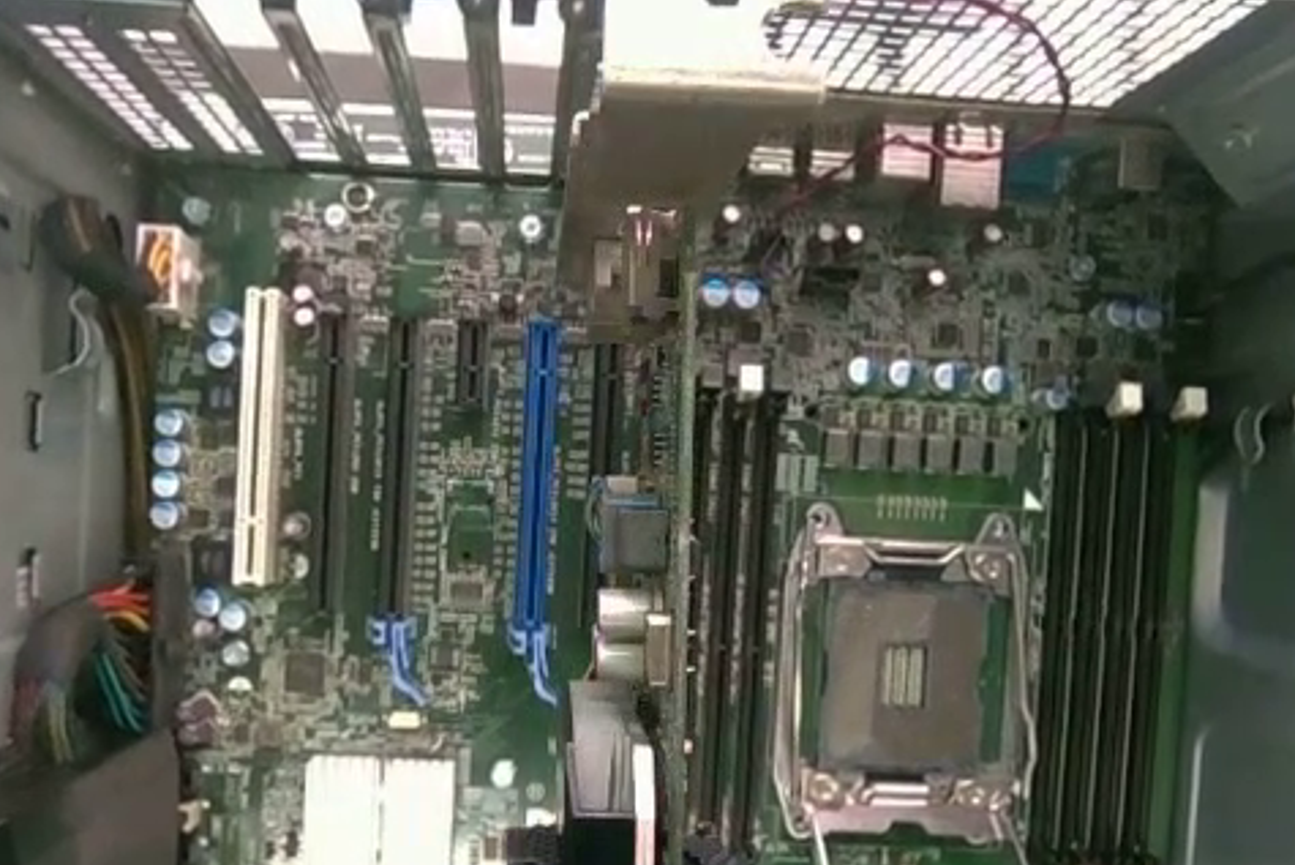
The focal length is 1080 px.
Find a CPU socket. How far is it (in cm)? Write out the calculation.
Position in the image: (903, 721)
Endpoints: (899, 823), (908, 542)
Span in pixels = sqrt((908 - 899)^2 + (823 - 542)^2) = 281 px
Real span: about 8.5 cm
Depth = focal length * real span / span in pixels = 1080 * 8.5 / 281 = 32.7 cm
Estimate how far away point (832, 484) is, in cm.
32.9
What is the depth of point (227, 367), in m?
0.319
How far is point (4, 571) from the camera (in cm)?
25.2
